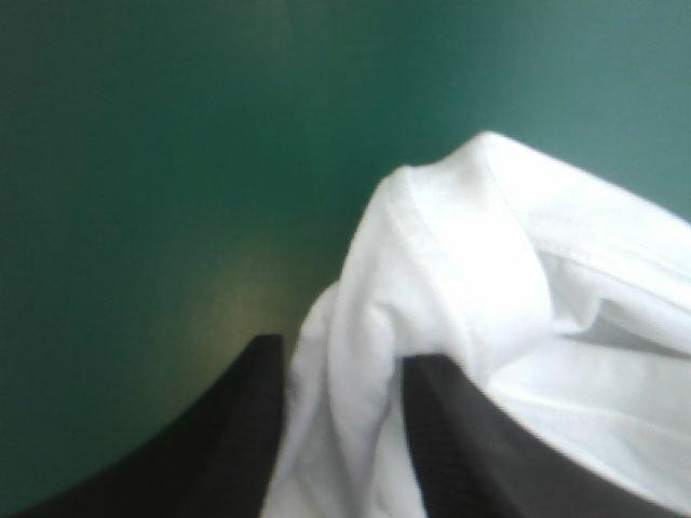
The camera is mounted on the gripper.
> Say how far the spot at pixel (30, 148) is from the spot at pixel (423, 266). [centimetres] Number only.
15.2
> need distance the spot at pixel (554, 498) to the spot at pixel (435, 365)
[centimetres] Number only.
3.9
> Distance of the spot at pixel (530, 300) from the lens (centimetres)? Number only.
11.4
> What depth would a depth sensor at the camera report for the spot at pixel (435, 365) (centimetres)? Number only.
10.0
